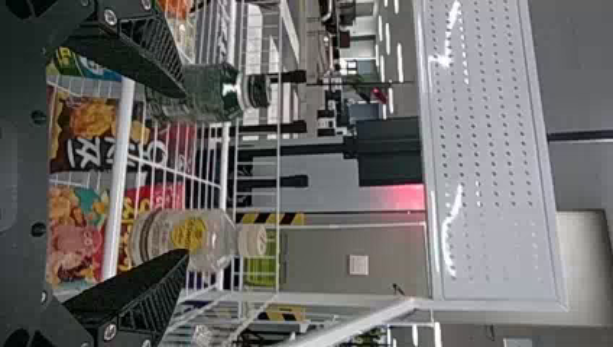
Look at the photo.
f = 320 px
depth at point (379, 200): 215.0 cm.
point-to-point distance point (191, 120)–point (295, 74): 151.2 cm.
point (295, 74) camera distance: 178.9 cm.
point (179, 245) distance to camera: 29.5 cm.
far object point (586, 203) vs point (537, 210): Point (586, 203).
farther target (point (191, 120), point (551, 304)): Point (551, 304).
